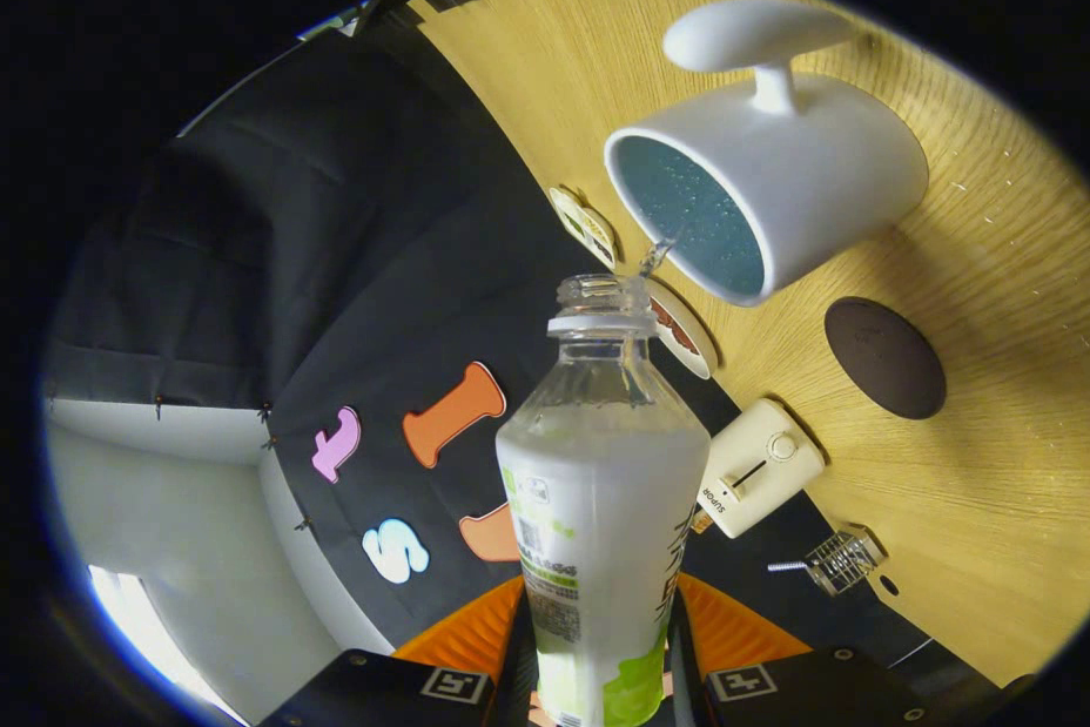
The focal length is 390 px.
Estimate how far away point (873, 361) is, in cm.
19.5
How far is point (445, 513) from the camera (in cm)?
81.0
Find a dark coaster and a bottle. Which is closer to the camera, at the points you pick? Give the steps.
Dark coaster: pixel (881, 349), depth ~ 18.0 cm
Bottle: pixel (605, 439), depth ~ 8.3 cm
Depths: 8.3 < 18.0
Closer to the camera: bottle
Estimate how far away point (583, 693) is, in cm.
10.3
